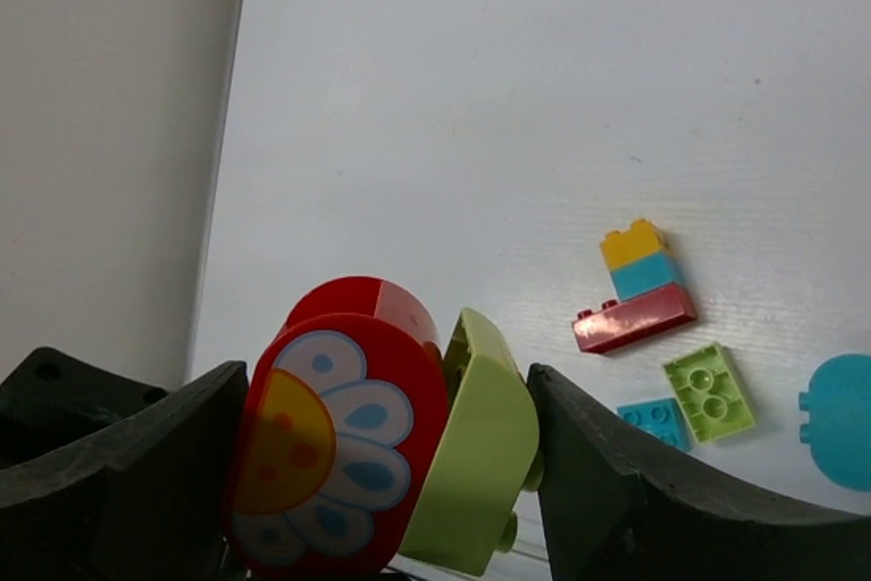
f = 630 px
The span of the red lego at pixel column 624, row 323 from edge to edge is 2.3 cm.
Measured along its longest side, the red lego at pixel column 624, row 323 is about 6.6 cm.
